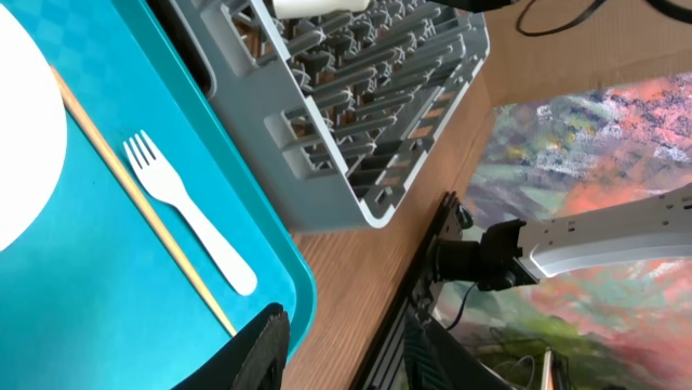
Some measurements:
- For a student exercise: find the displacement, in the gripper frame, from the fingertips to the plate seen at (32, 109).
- left 18.3 centimeters, up 2.8 centimeters, forward 13.4 centimeters
